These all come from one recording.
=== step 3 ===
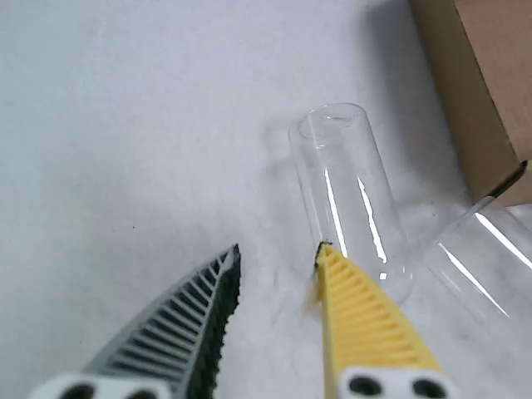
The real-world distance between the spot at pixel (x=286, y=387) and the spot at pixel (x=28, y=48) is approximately three hundred millimetres.
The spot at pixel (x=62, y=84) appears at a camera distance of two hundred sixty-five millimetres.
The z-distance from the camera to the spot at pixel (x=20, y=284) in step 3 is two hundred twelve millimetres.
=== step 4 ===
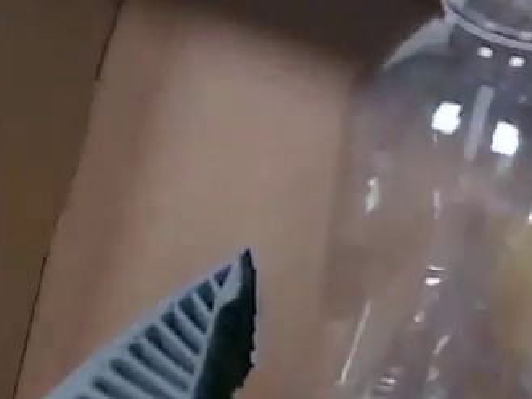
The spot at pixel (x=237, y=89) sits one hundred seventy-seven millimetres from the camera.
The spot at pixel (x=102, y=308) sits two hundred two millimetres from the camera.
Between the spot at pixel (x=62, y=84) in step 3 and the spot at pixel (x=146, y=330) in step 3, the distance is two hundred thirty-eight millimetres.
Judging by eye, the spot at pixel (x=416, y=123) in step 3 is two hundred thirteen millimetres from the camera.
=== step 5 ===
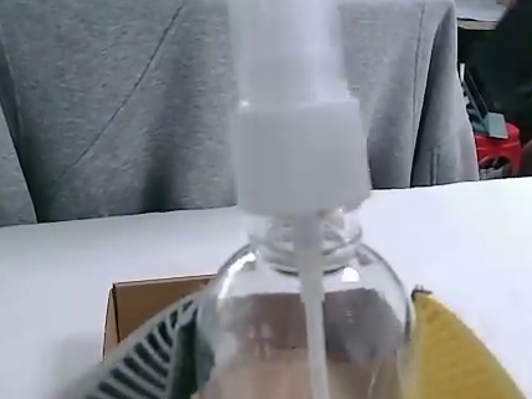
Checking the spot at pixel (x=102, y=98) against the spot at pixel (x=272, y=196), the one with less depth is the spot at pixel (x=272, y=196).
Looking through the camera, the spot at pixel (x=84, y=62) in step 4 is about one hundred ninety millimetres away.
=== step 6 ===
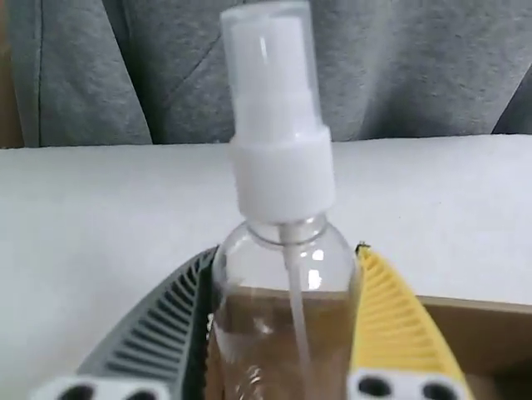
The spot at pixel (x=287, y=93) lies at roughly eighty-six millimetres from the camera.
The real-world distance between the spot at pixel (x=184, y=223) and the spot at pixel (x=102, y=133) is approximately one hundred seventy-one millimetres.
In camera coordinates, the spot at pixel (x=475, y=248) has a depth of two hundred forty-five millimetres.
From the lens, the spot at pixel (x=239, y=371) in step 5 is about one hundred three millimetres away.
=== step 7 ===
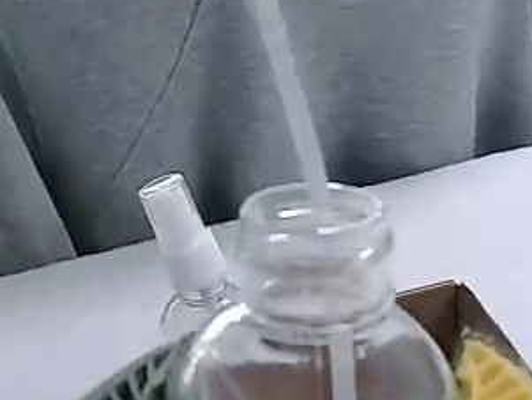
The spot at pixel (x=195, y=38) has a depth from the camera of five hundred sixty millimetres.
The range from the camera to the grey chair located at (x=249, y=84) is five hundred seventy-eight millimetres.
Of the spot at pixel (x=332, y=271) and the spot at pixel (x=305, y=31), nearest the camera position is the spot at pixel (x=332, y=271).
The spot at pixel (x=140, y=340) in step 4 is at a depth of one hundred four millimetres.
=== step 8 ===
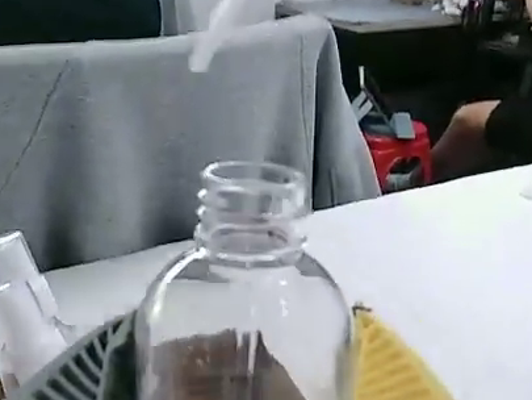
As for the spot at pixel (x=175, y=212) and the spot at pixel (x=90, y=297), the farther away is the spot at pixel (x=175, y=212).
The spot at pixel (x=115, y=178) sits five hundred forty-nine millimetres from the camera.
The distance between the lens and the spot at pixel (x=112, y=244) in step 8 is five hundred sixty-five millimetres.
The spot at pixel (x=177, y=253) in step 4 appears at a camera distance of one hundred ninety millimetres.
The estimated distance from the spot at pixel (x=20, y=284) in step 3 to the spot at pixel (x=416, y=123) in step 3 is two hundred forty-two millimetres.
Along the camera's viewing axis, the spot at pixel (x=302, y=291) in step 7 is one hundred two millimetres out.
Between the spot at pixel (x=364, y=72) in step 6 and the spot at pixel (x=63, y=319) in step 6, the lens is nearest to the spot at pixel (x=63, y=319) in step 6.
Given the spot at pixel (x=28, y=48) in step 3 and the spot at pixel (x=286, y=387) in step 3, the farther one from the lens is the spot at pixel (x=28, y=48) in step 3.
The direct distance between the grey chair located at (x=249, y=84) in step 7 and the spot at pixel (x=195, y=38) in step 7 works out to fifty-one millimetres.
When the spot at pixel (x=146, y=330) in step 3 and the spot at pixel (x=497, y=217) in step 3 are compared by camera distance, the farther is the spot at pixel (x=497, y=217) in step 3.
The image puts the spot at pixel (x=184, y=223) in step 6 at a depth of two hundred sixty-one millimetres.
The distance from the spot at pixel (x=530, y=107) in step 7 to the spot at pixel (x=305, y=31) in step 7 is one hundred ninety-four millimetres.
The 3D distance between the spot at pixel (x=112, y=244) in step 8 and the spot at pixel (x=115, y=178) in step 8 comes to sixty-six millimetres.
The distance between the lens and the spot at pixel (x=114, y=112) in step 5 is five hundred nineteen millimetres.
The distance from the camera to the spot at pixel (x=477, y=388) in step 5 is eighty-nine millimetres.
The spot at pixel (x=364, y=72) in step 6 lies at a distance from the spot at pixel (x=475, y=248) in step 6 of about one hundred seventy-two millimetres.
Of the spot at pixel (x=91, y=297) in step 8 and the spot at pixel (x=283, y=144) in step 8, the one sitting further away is the spot at pixel (x=283, y=144) in step 8.
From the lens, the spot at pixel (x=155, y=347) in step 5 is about one hundred two millimetres away.
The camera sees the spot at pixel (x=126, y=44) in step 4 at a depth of one hundred ninety millimetres.
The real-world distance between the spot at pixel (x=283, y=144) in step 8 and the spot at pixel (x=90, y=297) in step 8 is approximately two hundred fifty-two millimetres.
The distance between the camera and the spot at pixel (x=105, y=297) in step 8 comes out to four hundred eighty-six millimetres.
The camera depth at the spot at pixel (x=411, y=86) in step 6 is three hundred forty-six millimetres.
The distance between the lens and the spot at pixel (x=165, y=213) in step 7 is three hundred twenty-four millimetres.
